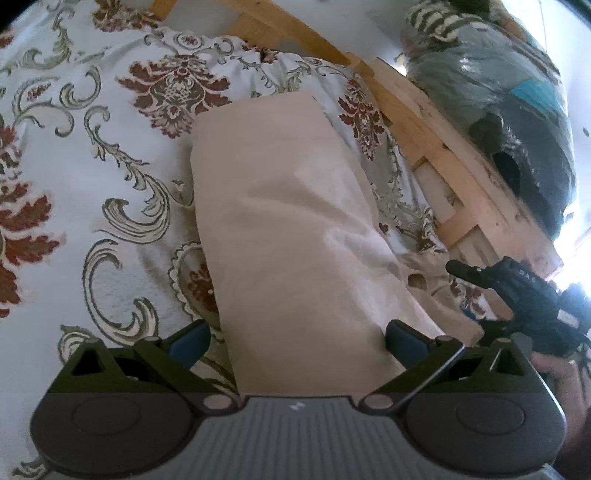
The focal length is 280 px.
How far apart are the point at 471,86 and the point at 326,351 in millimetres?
567

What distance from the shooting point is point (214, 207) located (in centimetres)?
18.4

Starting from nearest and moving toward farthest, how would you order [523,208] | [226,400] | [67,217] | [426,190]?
1. [226,400]
2. [67,217]
3. [523,208]
4. [426,190]

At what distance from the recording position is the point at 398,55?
0.66m

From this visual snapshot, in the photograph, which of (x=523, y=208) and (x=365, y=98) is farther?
(x=365, y=98)

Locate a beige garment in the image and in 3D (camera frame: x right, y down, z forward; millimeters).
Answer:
(284, 229), at (-8, -15, 159)

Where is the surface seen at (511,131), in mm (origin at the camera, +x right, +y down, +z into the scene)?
(394, -230, 352)

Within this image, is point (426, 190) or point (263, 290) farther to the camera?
point (426, 190)

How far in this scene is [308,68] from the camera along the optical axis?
0.47 m

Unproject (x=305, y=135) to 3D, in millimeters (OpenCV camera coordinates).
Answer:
(6, -103, 219)

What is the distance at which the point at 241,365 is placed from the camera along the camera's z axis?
0.14 metres

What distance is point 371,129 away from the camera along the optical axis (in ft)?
1.71

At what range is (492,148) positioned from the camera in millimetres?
396

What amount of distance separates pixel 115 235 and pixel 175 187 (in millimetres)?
84

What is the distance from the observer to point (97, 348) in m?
0.07

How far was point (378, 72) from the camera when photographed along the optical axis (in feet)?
2.05

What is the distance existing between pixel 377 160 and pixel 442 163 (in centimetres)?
14.5

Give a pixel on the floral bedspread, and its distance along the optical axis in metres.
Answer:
(92,184), 0.163 metres

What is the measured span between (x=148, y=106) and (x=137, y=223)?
173 mm
